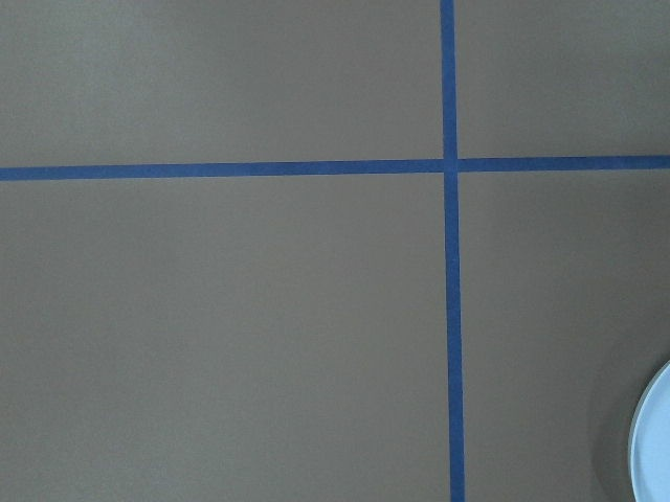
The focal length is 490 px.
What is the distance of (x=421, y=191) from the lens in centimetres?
35.4

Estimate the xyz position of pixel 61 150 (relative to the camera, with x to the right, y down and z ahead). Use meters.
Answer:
(-0.209, -0.079, 0.370)

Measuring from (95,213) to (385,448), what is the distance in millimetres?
275

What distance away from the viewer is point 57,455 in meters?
0.358

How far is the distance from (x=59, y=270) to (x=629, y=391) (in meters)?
0.422

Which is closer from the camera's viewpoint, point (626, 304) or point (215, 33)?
point (626, 304)

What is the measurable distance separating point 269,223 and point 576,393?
24.9 centimetres

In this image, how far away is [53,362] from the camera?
36.2 centimetres

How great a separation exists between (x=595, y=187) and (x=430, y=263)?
12.9 centimetres

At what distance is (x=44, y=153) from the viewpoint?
1.217 ft

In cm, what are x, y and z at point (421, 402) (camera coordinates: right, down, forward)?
(6.1, 10.6, 34.5)

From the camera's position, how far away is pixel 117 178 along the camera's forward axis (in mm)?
367

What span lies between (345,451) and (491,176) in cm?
22.4

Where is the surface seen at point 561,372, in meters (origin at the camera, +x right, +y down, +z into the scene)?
(0.159, 0.084, 0.341)

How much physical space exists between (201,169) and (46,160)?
0.398 feet

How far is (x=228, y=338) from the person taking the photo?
0.355 m

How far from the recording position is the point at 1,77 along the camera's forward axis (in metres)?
0.376

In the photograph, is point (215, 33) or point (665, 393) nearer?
point (665, 393)

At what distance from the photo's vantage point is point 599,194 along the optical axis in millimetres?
347

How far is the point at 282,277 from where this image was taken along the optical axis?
356 millimetres
